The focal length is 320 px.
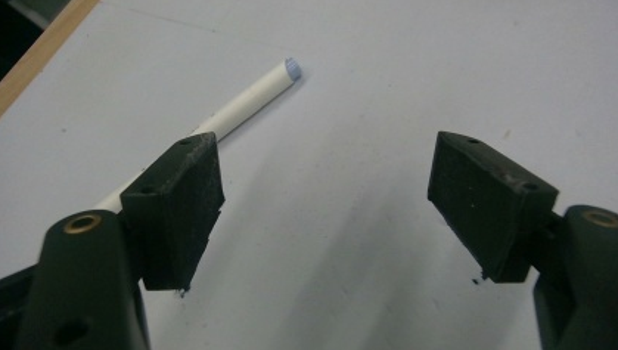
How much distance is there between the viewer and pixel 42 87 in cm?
26.0

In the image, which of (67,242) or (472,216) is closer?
(67,242)

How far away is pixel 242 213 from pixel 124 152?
0.098 metres

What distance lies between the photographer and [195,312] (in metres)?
0.144

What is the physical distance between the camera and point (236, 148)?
0.173m

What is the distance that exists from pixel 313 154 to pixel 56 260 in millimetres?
112

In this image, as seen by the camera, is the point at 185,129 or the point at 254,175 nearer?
the point at 254,175

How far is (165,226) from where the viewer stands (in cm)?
7.3

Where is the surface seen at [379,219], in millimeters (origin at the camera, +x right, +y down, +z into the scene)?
(30, 19, 136)

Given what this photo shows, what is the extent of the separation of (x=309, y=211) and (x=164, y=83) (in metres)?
0.141

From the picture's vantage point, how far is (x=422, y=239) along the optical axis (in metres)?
0.127

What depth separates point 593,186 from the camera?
0.383ft

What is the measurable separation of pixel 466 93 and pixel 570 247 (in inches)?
3.84

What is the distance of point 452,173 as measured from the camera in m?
0.095

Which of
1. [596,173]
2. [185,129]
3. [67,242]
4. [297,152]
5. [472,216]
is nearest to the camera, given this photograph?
[67,242]

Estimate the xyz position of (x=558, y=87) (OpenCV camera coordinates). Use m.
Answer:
(0.106, -0.037, 0.134)

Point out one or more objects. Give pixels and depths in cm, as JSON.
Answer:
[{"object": "white marker", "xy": [248, 101], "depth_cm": 17.1}]

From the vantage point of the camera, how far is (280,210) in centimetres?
15.1
